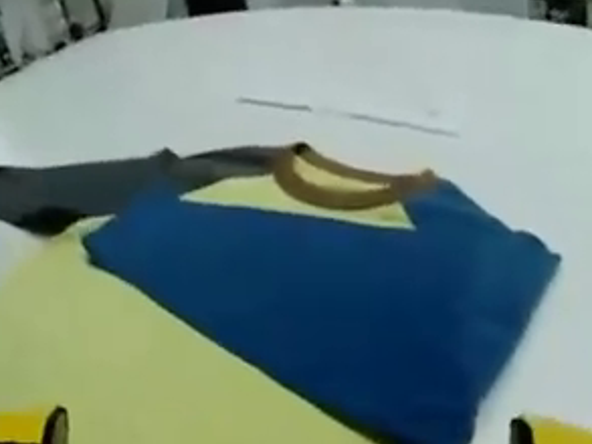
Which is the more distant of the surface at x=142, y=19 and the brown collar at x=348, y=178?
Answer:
The surface at x=142, y=19
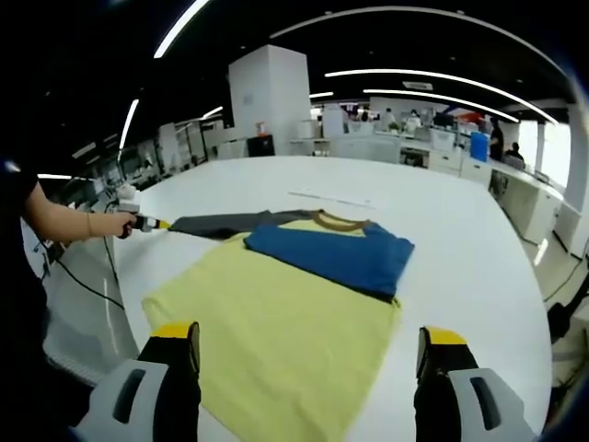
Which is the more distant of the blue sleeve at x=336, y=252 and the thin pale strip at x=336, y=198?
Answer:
The thin pale strip
